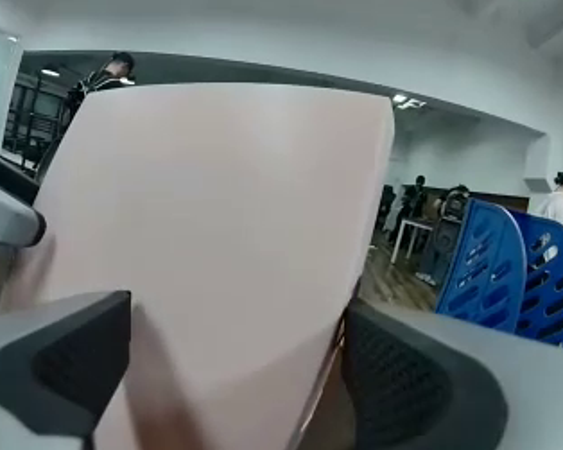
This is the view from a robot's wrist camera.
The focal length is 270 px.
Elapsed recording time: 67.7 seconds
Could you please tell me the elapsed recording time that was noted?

The elapsed recording time was 67.7 seconds.

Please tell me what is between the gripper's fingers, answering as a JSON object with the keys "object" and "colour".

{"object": "flat panel-like item", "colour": "pale pinkish white"}

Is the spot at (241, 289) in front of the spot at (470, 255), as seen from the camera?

yes

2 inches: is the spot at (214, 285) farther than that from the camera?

yes

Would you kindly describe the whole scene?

A large, flat, pale item fills the middle of the view, with dark gripper fingers on either side of it. Behind it is an indoor room with white walls, a wood-look floor and several people in the background. A blue item with slotted openings stands at the right.

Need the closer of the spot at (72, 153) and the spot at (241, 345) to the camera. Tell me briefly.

Looks like the spot at (241, 345).

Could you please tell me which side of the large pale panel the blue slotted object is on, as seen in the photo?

To the right of it

